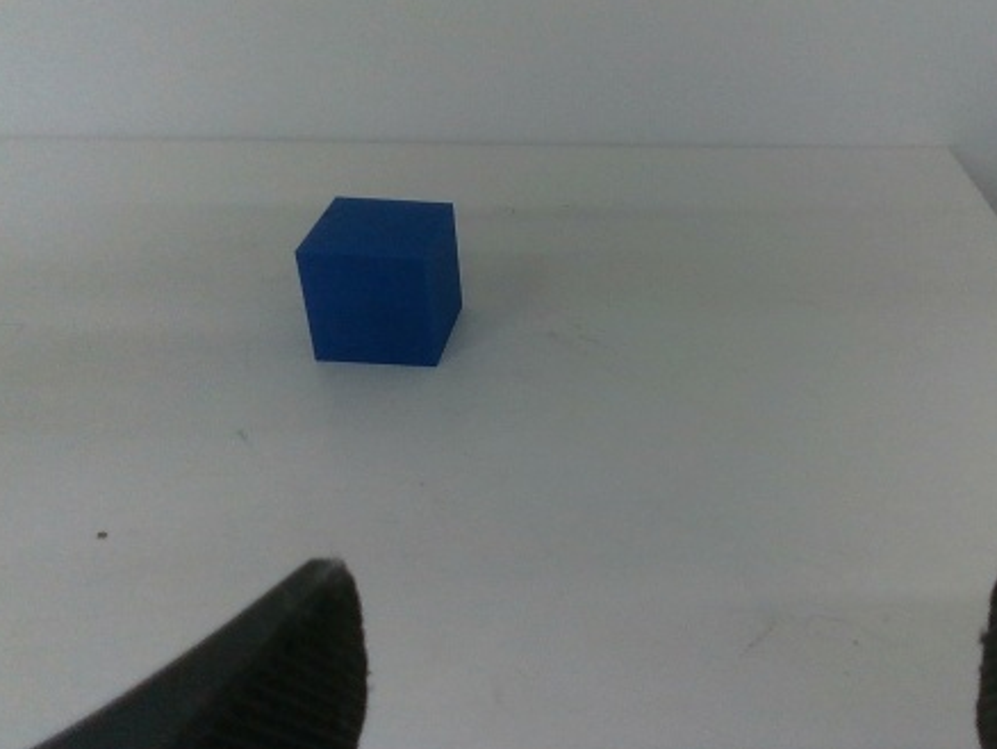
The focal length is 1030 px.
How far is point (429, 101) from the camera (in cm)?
62.9
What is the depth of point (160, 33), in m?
0.608
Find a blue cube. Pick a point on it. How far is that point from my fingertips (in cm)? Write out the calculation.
Where the fingertips would meet: at (681, 627), depth ≈ 11.9 cm
Blue cube: at (378, 249), depth ≈ 40.4 cm
Ahead = object depth - fingertip depth = 40.4 - 11.9 = 28.5 cm
Right of the fingertips ≈ -10.3 cm
Down from the fingertips ≈ -7.2 cm
Distance = √(ahead² + right² + down²) = √(28.5² + (-10.3)² + (-7.2)²) = 31.1 cm
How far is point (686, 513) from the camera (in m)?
0.361
